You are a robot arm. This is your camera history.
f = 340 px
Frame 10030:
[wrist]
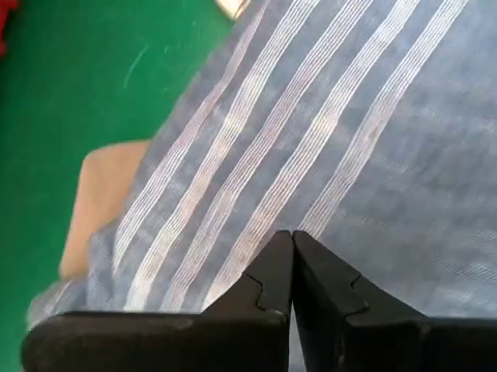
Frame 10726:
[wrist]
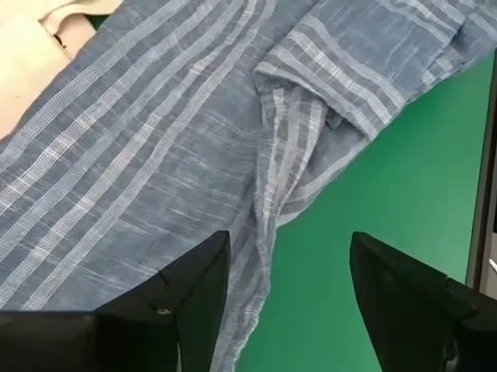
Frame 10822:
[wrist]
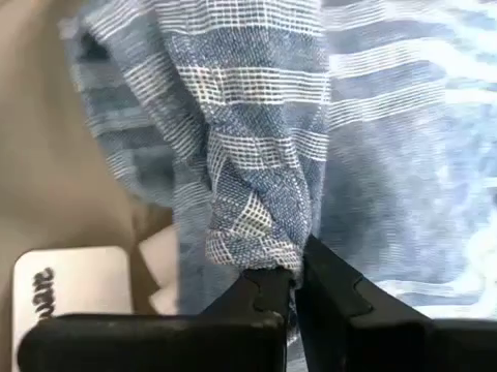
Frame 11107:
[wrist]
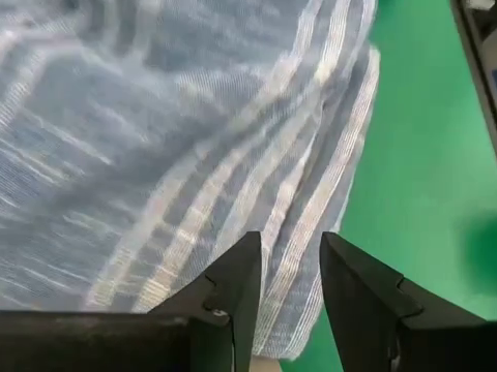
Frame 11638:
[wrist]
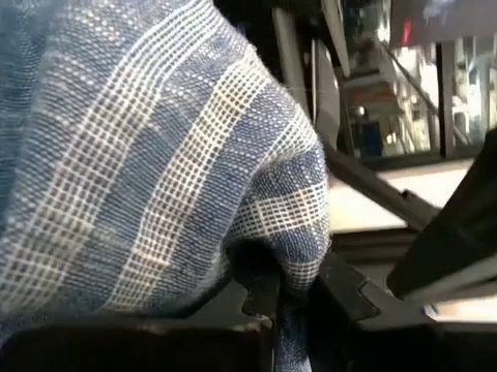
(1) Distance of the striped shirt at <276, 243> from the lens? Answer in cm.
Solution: roughly 8.0cm
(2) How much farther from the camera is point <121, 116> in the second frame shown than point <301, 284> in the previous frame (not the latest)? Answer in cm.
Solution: 8.0cm
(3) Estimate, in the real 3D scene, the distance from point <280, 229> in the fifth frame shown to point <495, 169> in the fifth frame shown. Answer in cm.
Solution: roughly 10.7cm
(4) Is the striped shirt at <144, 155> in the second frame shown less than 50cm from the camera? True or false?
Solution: true
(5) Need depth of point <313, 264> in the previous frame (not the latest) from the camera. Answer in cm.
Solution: roughly 15.2cm
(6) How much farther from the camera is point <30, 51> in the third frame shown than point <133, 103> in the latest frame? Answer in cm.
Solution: 5.5cm
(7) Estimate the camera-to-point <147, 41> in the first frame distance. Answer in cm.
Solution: roughly 20.3cm
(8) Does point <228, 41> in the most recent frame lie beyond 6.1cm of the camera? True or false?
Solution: true
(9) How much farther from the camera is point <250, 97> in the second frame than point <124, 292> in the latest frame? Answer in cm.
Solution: 17.3cm
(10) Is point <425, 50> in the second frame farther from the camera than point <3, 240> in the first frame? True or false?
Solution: true
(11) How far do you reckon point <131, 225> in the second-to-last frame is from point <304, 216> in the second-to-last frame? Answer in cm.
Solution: roughly 7.8cm
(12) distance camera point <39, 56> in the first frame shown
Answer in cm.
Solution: roughly 21.7cm
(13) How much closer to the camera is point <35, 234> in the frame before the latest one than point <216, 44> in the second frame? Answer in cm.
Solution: 11.9cm
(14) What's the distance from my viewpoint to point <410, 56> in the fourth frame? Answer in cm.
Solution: roughly 25.2cm
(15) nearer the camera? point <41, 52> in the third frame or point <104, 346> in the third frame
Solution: point <104, 346> in the third frame
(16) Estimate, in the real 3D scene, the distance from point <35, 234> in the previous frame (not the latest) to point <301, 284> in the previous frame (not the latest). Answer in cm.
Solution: roughly 11.3cm
